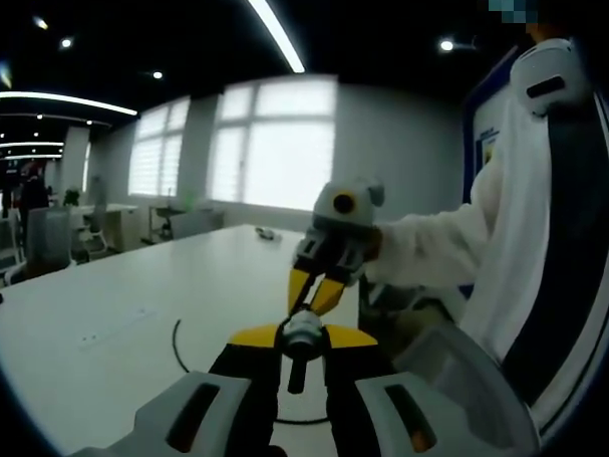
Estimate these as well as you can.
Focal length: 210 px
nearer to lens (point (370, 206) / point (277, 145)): point (370, 206)
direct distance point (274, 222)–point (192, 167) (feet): 5
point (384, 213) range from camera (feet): 8
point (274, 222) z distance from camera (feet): 9
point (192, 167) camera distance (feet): 9
